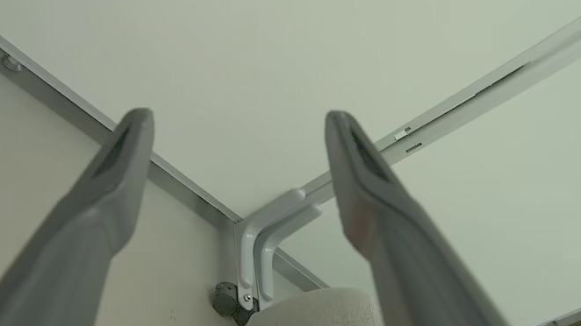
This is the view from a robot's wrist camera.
**How far would I have to move to get from the surface at x=204, y=279 to the surface at x=254, y=102 in a straight line?**
15.1 in

**In the actual world, the surface at x=222, y=74 is how far from the surface at x=175, y=263?**
15.1 in

**is the surface at x=204, y=279 further away than 10 in from cam
(Y/N)**
Y

